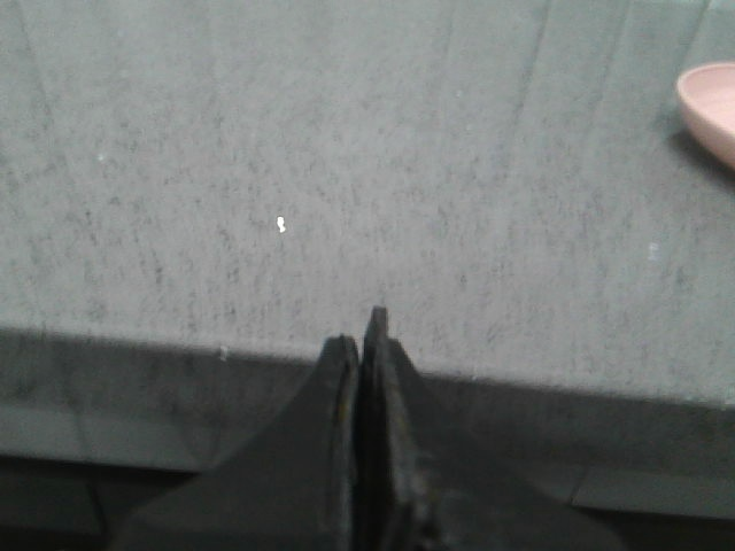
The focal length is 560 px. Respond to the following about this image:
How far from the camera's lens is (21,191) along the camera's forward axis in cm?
23.9

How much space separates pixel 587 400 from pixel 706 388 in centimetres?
3.8

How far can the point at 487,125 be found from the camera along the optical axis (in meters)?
0.339

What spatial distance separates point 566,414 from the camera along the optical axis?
0.180 metres

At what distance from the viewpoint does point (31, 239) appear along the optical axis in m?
0.213

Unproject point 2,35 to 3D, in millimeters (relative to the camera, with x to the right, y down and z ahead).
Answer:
(-261, -154, 404)

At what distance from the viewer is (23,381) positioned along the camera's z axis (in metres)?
0.185

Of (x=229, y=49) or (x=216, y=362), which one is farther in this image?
(x=229, y=49)

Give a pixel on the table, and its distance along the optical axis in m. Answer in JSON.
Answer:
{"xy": [287, 149], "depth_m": 0.290}

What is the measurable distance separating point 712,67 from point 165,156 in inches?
13.82

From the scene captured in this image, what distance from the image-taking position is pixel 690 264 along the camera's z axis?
233mm

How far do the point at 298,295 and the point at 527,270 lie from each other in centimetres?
9.1

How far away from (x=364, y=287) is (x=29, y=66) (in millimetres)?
292

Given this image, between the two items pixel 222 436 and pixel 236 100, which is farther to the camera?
pixel 236 100

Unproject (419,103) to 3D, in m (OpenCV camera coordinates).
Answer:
(0.033, -0.093, 0.360)

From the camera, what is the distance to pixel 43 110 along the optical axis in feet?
0.999

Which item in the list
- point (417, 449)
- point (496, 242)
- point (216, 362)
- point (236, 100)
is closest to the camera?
point (417, 449)

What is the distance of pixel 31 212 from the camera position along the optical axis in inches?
8.93
